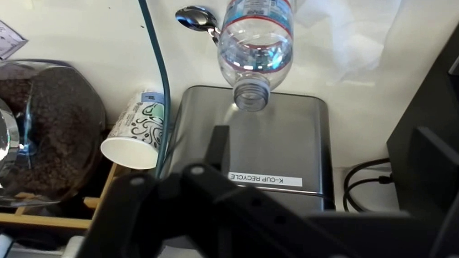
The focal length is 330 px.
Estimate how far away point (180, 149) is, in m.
0.463
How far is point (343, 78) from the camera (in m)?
0.497
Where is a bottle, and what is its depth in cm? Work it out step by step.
Pixel: (255, 43)
Edges: (223, 25), (292, 27)
Size in the image = sqrt((292 - 223)^2 + (27 - 25)^2) = 69 px
Actual size ≈ 5.6 cm
Distance = focal length * actual size / size in the image = 330 * 5.6 / 69 = 26.8 cm
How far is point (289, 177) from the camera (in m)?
0.445
